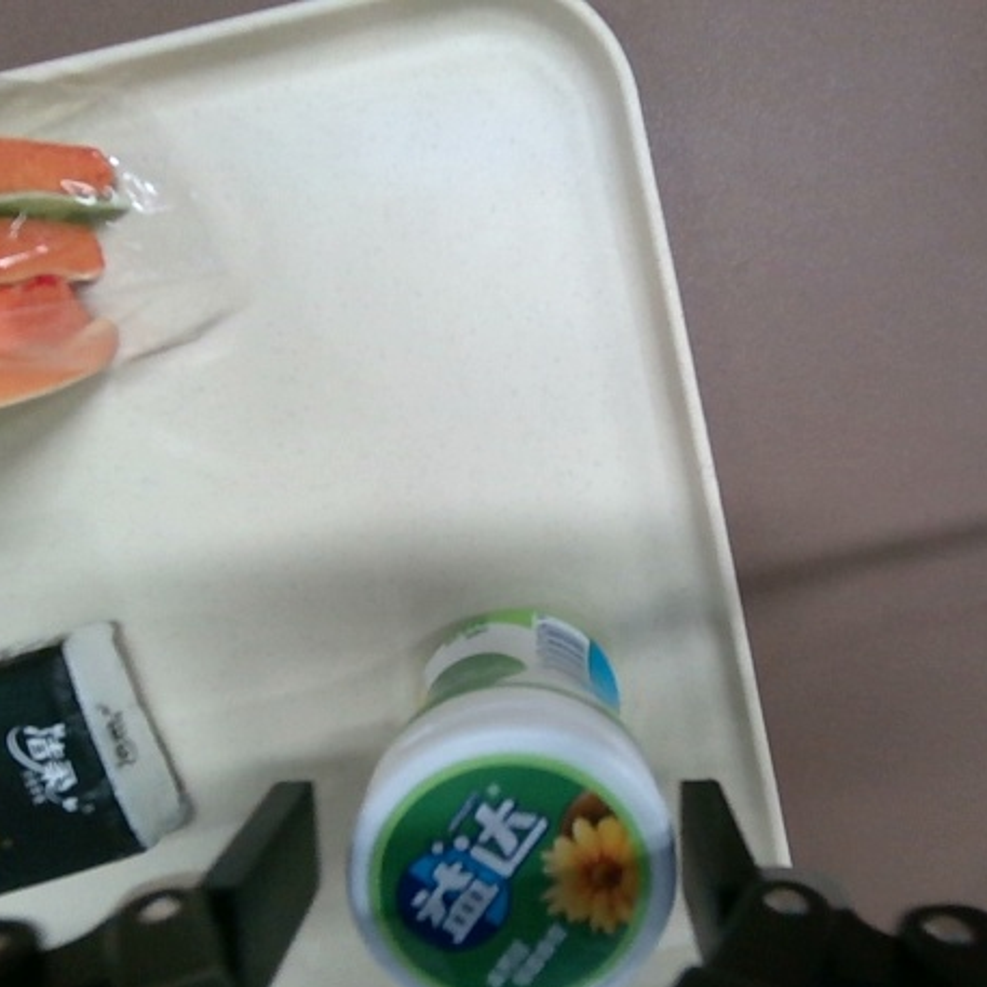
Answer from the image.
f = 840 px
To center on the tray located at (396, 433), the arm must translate left.
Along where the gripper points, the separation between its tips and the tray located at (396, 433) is 2 in.
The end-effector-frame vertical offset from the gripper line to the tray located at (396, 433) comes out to 3 in up.
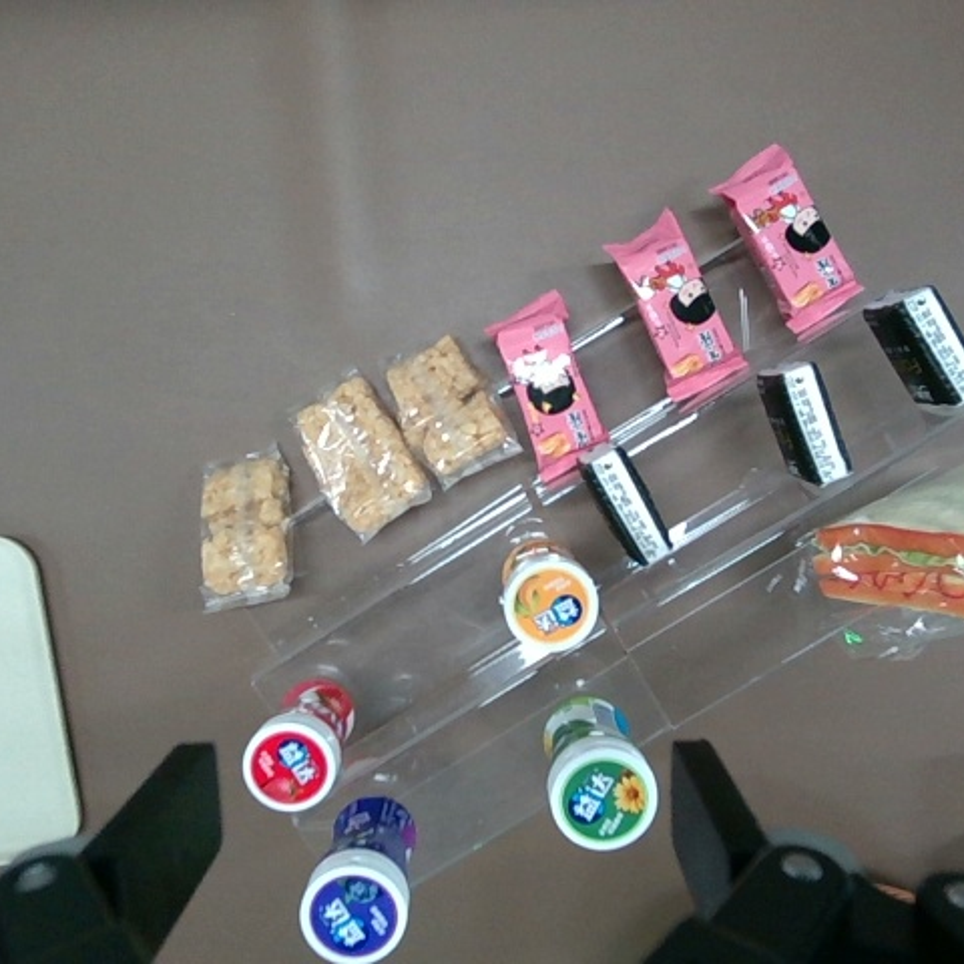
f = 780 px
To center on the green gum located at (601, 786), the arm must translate right.
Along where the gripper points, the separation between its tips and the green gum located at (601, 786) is 9 in.
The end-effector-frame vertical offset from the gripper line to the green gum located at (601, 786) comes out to 5 in down.
